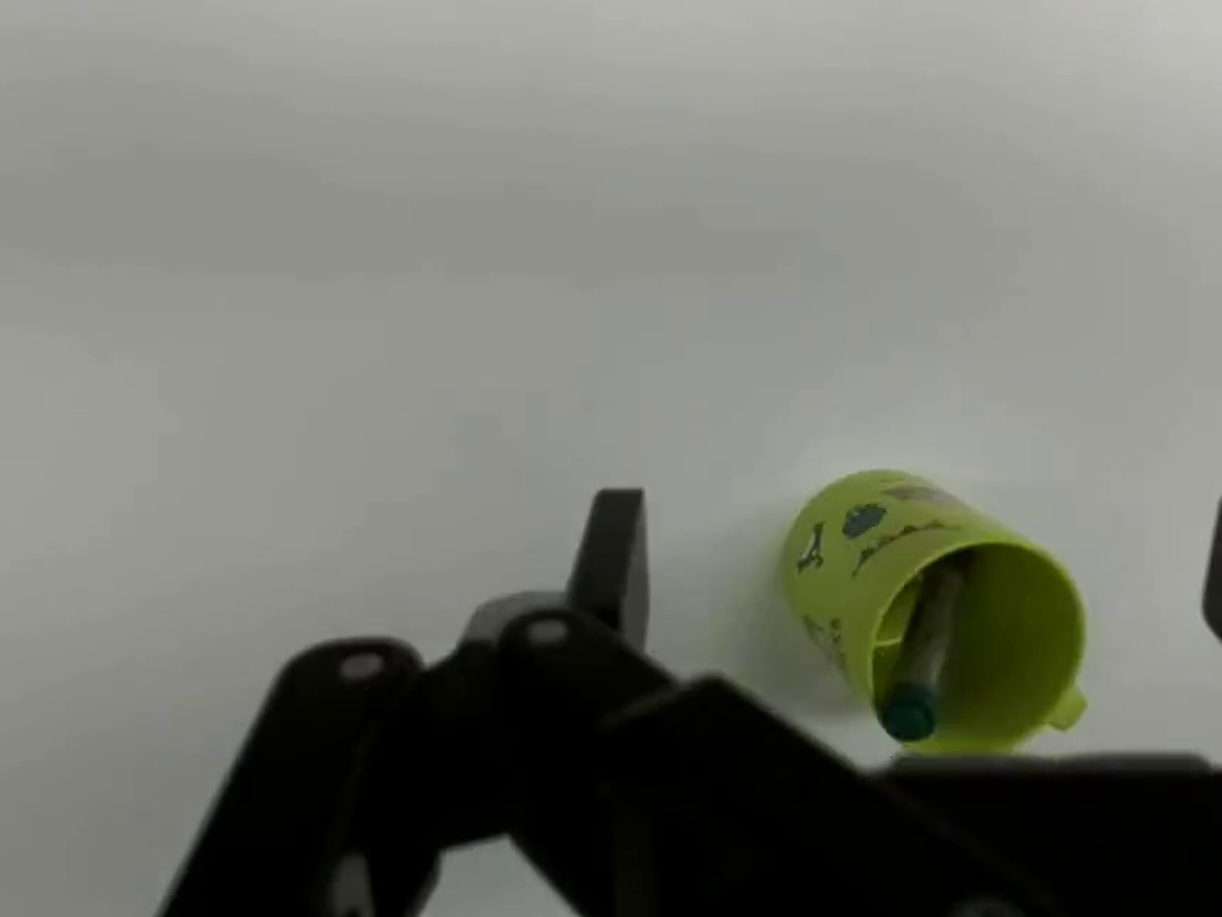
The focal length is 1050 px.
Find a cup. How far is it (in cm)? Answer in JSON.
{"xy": [881, 524], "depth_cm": 37.9}
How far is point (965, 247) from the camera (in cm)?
43.1
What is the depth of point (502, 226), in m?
0.38
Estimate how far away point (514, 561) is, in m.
0.41
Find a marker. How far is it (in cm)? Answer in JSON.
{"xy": [912, 699], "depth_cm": 33.8}
